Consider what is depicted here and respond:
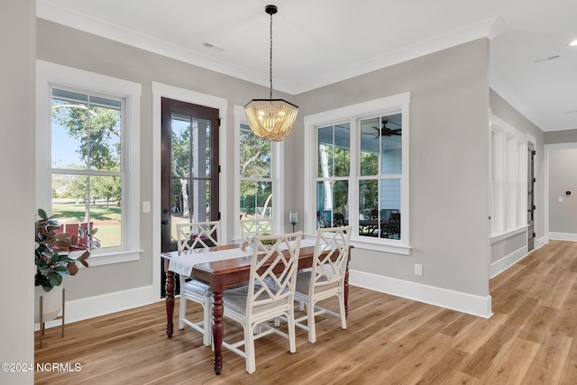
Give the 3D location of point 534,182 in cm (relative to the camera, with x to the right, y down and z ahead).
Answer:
(546, -22, 721)

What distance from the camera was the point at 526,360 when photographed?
8.15ft

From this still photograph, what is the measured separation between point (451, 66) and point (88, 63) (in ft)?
12.6

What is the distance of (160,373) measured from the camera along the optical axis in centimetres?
227

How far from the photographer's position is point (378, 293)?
4.12 meters

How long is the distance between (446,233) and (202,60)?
3607 mm

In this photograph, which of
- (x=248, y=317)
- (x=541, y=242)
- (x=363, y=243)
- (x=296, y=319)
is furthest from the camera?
(x=541, y=242)

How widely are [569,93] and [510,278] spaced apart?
126 inches

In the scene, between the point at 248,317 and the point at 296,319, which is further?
the point at 296,319

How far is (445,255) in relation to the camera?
11.9 feet

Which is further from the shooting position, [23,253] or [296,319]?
[296,319]

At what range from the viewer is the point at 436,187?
3738mm

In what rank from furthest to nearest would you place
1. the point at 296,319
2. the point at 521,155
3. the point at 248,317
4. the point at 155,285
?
the point at 521,155
the point at 155,285
the point at 296,319
the point at 248,317

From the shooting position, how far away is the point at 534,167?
23.5 ft

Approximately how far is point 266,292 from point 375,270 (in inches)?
85.7

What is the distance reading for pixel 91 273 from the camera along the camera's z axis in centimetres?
328

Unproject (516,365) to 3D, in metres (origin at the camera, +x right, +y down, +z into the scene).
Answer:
(1.69, 1.28, 2.41)

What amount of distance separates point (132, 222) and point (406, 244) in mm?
3195

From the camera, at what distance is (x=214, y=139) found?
4.30 meters

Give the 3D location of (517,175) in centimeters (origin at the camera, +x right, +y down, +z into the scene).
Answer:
(424, -32, 599)

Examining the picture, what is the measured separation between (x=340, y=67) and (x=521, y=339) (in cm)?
368

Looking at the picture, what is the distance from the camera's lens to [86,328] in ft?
9.84

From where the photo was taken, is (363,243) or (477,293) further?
(363,243)
